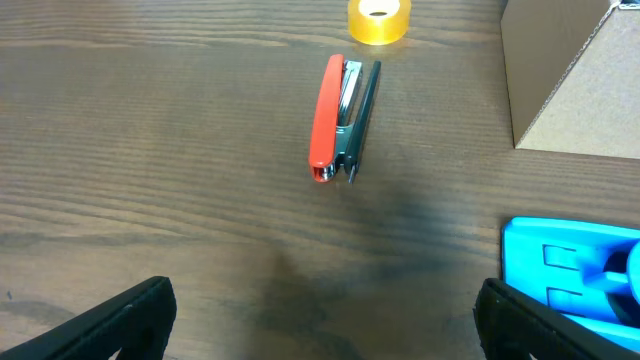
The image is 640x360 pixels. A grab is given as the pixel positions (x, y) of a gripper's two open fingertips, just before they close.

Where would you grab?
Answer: [[306, 110], [384, 120]]

